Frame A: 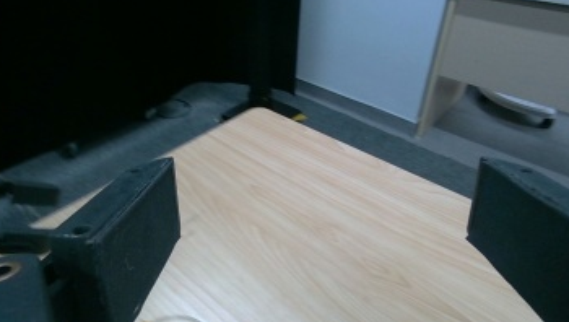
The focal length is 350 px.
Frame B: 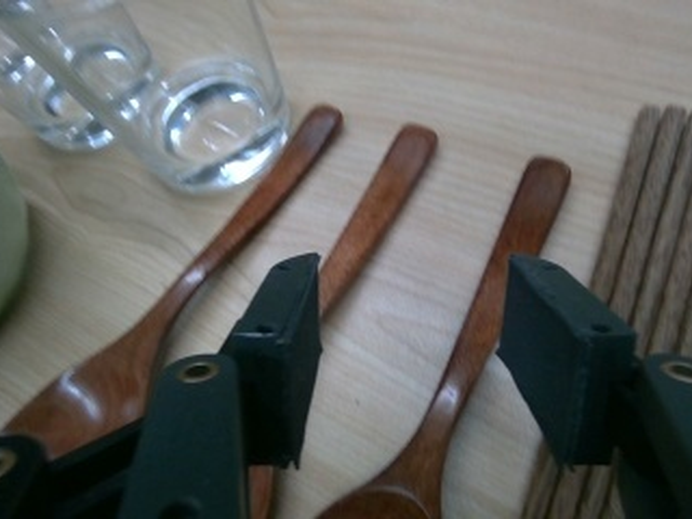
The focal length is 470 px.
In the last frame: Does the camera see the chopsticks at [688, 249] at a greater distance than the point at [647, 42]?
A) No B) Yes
A
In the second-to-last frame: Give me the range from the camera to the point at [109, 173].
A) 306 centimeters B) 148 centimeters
B
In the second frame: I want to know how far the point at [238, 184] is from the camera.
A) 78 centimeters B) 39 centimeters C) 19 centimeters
C
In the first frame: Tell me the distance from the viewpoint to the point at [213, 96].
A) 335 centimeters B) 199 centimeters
B
